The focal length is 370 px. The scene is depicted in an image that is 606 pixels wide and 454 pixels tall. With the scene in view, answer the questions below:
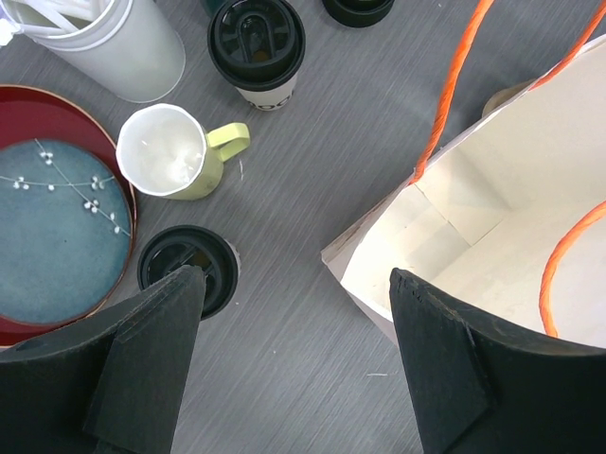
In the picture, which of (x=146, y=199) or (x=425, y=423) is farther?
(x=146, y=199)

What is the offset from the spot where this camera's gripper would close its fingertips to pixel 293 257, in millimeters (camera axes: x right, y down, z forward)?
(-9, 16, 294)

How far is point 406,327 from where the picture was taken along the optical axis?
126 mm

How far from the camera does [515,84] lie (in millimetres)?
442

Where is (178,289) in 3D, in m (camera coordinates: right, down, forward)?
(-0.040, 0.020, 0.119)

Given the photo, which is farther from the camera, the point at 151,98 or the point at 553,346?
the point at 151,98

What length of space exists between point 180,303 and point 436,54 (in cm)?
44.6

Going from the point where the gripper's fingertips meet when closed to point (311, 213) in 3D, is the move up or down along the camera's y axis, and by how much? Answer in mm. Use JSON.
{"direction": "up", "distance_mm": 37}

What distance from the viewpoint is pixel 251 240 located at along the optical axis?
1.458 feet

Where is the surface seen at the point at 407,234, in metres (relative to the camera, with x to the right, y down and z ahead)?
(0.123, 0.006, 0.442)

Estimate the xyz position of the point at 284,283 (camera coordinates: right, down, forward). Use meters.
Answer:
(-0.023, 0.065, 0.444)

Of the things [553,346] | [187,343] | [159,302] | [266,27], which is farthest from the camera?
[266,27]

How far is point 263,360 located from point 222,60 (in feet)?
1.081

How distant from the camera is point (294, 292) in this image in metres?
0.444

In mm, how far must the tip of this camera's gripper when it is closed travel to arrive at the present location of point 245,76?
242

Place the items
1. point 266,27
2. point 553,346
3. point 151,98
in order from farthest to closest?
point 151,98 → point 266,27 → point 553,346

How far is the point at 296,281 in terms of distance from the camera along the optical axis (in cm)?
44.4

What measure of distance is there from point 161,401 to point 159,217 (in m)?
0.371

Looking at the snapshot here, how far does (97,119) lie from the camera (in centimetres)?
44.7

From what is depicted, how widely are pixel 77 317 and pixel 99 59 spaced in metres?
0.274

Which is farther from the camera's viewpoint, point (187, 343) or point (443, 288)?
point (443, 288)

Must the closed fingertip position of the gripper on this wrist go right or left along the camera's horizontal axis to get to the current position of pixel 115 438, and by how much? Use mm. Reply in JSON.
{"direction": "left", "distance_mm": 37}

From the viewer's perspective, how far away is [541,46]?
0.442 metres

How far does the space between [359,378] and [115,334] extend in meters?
0.408

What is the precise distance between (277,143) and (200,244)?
180mm

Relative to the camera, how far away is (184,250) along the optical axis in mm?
323

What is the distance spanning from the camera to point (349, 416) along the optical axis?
1.451ft
